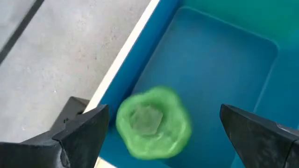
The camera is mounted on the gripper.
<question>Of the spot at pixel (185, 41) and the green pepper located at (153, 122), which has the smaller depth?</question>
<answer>The nearer one is the green pepper located at (153, 122).</answer>
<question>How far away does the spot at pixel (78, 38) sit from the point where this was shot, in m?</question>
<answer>The spot at pixel (78, 38) sits about 1.22 m away.</answer>
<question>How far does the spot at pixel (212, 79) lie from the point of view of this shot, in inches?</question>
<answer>That's 9 in.</answer>
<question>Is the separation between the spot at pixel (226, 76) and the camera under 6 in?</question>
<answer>no</answer>
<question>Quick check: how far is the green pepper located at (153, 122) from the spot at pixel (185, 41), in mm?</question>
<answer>They're about 150 mm apart.</answer>
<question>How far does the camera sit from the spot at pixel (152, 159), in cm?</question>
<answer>The spot at pixel (152, 159) sits about 14 cm away.</answer>
